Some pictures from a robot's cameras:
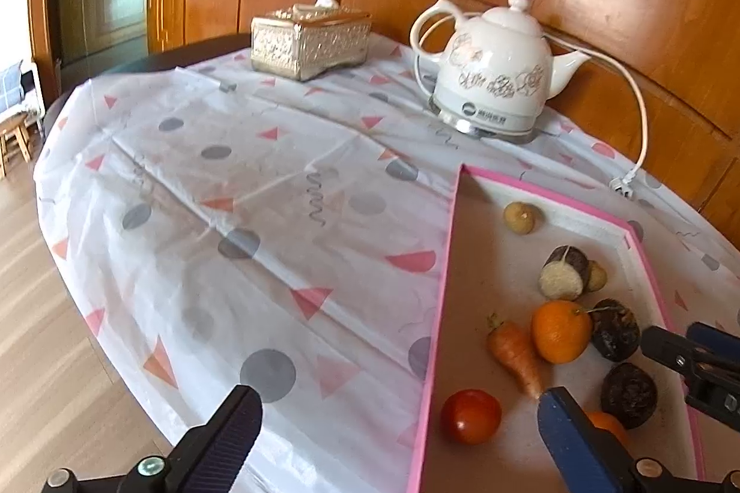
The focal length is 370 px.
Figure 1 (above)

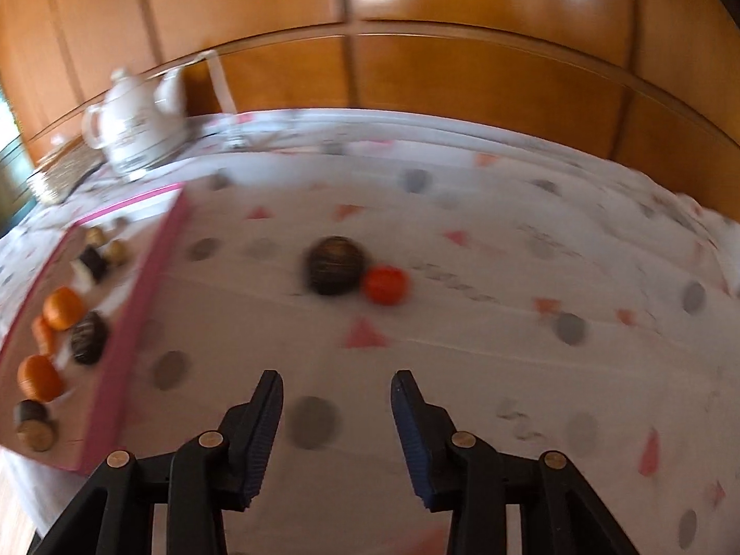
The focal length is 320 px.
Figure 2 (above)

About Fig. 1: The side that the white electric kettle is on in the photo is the right.
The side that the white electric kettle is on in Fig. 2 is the left.
